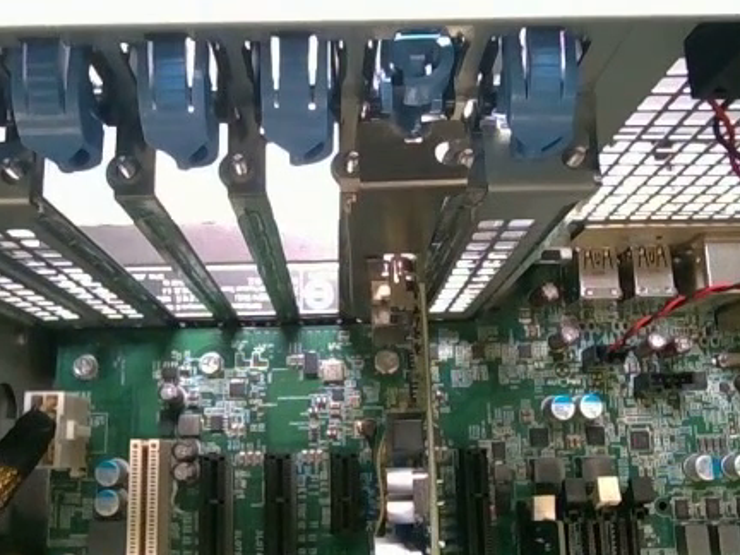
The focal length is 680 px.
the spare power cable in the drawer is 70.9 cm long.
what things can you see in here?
there's a circuit board with expansion slots, an installed card, plastic clips, metal slot brackets, usb ports, capacitors and some wires.

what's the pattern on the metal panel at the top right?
it has a grid of holes, like a vent mesh.

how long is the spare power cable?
70.9 cm

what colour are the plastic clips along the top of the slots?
blue

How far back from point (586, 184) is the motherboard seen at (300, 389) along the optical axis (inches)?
The depth gap between point (586, 184) and the farther motherboard seen at (300, 389) is 4 inches.

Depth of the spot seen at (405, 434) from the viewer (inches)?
From the lens, the spot seen at (405, 434) is about 6 inches away.

